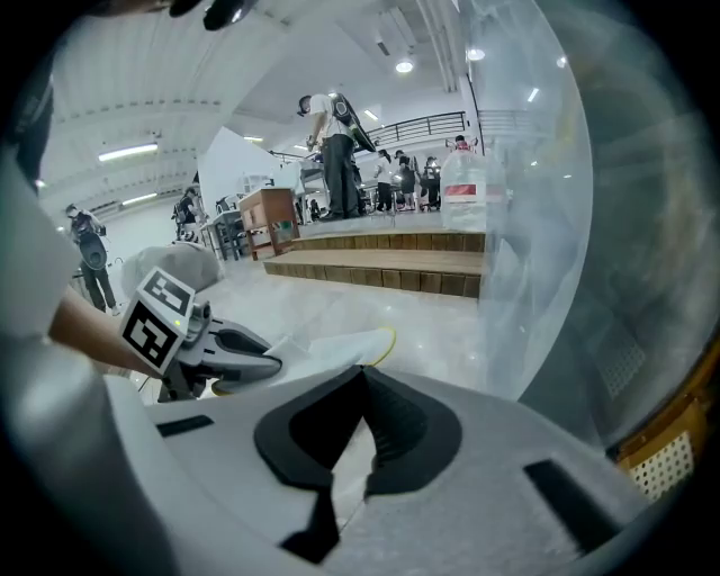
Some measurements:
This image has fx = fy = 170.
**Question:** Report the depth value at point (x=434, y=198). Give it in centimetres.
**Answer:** About 258.0 centimetres.

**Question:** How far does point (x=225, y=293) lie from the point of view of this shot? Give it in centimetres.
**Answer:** About 102.1 centimetres.

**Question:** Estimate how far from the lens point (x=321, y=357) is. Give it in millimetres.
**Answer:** About 228 millimetres.

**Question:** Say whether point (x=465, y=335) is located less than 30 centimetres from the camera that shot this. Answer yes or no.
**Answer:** No.

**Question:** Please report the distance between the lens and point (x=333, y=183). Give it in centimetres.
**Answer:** About 172.8 centimetres.

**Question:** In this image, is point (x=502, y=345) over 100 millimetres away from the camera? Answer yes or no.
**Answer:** Yes.

